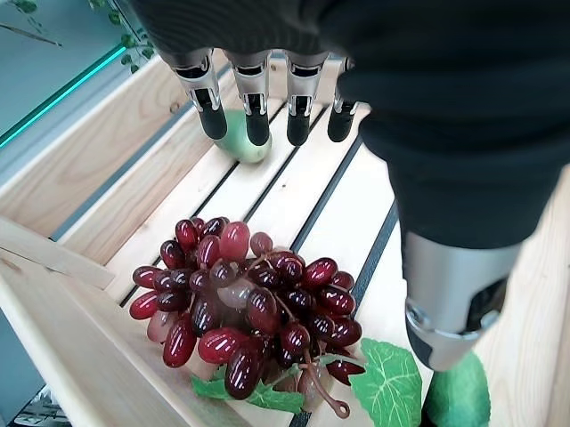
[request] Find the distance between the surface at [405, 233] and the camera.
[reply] 2.7 inches
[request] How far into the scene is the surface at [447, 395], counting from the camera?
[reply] 7.5 inches
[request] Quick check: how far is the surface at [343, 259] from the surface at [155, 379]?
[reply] 7.0 inches
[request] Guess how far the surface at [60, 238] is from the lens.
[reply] 11.1 inches
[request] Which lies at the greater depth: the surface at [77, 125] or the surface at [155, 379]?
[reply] the surface at [77, 125]
